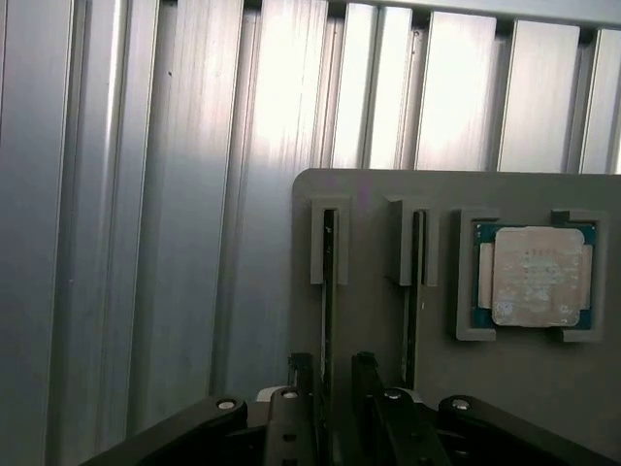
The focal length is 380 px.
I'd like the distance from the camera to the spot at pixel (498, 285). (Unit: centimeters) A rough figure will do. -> 16 centimeters
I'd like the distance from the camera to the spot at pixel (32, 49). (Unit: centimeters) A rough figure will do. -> 18 centimeters
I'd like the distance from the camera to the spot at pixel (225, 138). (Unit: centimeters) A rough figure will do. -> 18 centimeters
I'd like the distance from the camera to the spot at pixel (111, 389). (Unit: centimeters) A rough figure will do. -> 18 centimeters
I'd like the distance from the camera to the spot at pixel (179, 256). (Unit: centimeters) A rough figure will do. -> 18 centimeters
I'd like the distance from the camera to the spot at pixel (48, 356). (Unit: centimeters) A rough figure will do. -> 18 centimeters
